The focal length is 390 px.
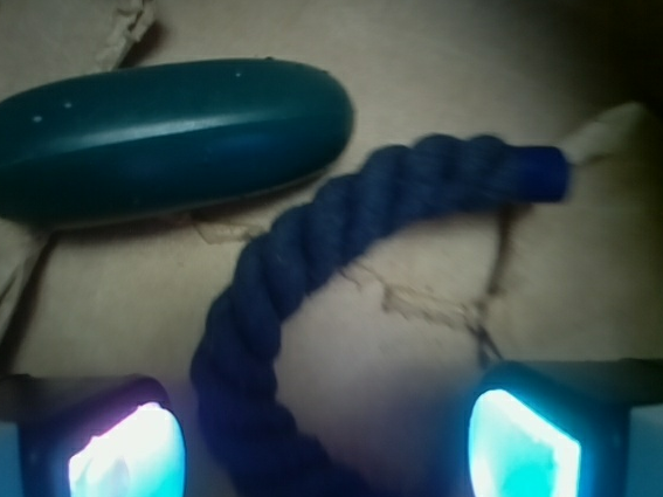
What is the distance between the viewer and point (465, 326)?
0.093m

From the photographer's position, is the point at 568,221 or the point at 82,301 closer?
the point at 82,301

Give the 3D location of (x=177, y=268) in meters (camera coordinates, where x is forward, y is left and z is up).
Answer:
(0.081, 0.033, -0.004)

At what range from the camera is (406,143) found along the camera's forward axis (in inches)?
3.62

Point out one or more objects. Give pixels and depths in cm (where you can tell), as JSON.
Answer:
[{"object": "dark green capsule", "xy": [160, 138], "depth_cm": 6.0}, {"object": "blue rope", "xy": [301, 249]}]

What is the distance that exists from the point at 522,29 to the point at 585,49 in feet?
0.061

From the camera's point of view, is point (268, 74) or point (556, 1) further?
point (556, 1)

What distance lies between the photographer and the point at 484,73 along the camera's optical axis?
3.82 inches

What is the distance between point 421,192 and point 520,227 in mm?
35

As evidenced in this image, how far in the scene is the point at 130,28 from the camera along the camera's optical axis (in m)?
0.078

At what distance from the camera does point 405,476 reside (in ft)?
0.284

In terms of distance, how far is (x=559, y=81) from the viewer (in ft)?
0.328

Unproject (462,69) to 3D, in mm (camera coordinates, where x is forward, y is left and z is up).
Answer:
(96, -32, 44)

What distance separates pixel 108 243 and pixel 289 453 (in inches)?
2.23

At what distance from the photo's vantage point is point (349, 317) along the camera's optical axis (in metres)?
0.088

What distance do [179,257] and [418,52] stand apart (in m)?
0.074

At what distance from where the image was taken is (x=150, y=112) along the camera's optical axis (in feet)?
0.197
